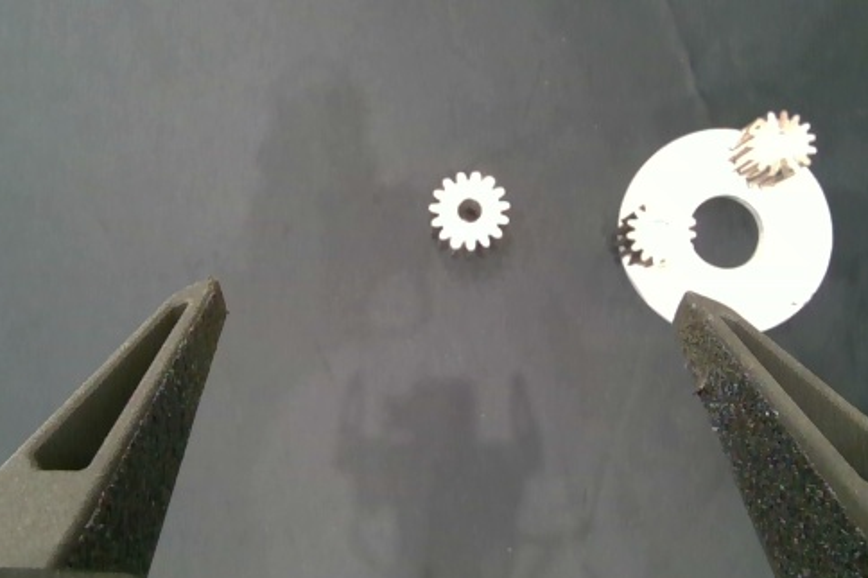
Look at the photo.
gripper opening for the smaller gear at (467, 209) (inches) = 2
direct distance the smaller gear at (467, 209)–the white disc at (685, 176) (inches) = 6
